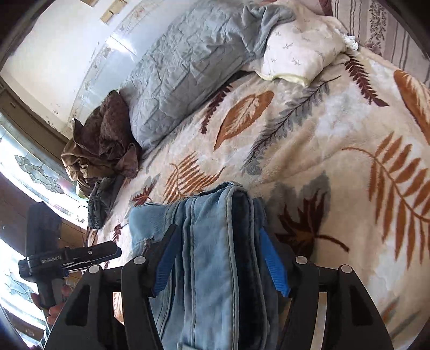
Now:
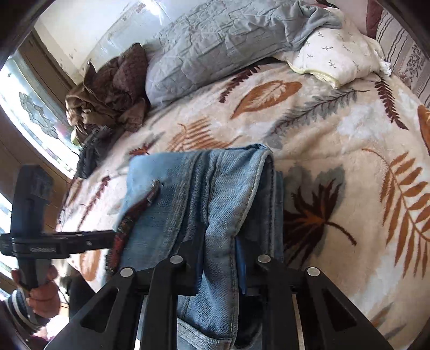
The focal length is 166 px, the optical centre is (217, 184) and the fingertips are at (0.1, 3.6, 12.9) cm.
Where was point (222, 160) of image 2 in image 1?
[194, 208]
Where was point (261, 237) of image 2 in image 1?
[247, 267]
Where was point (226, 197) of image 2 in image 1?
[206, 242]
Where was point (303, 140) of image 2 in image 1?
[281, 157]
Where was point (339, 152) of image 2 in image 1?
[319, 158]
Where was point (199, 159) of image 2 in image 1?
[177, 212]
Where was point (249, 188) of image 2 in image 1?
[225, 229]
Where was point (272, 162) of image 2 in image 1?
[246, 193]
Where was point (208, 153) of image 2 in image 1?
[184, 203]
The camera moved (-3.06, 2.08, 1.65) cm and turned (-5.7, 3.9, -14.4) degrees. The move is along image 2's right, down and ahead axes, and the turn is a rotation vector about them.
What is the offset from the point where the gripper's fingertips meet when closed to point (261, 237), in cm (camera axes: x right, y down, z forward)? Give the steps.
Same point in image 1: (247, 267)
Lens distortion: noticeable, but triangulation still works here
Corrected for the turn = (247, 267) rotated by (5.7, -3.9, 14.4) degrees = (216, 250)
Shift in x = 216 - 261 = -45 px
Pixels from centre = 216 - 217 = -1 px
Depth = (focal length · move right - pixels from centre · move ahead) / shift = (166 · (-3.06) - (-1) · 1.65) / (-45) = (-507.96 - (-1.65)) / (-45) = -506.31 / (-45) = 11.3 cm
Right of the camera ≈ 3.2 cm
Down from the camera ≈ 3.7 cm
From the fingertips = (right, down, depth) - fingertips = (3.2, 3.7, 11.3) - (0.1, 3.6, 12.9) = (3.1, 0.1, -1.6) cm
Between the fingers? maybe
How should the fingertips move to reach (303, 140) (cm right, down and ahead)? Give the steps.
Same point in image 1: (281, 157)
Lens distortion: too large to triangulate
Depth by eye ≈ 18.2 cm
Right of the camera ≈ 10.7 cm
Down from the camera ≈ -5.6 cm
From the fingertips = (right, down, depth) - fingertips = (10.7, -5.6, 18.2) - (0.1, 3.6, 12.9) = (10.6, -9.2, 5.3) cm
Between the fingers? no
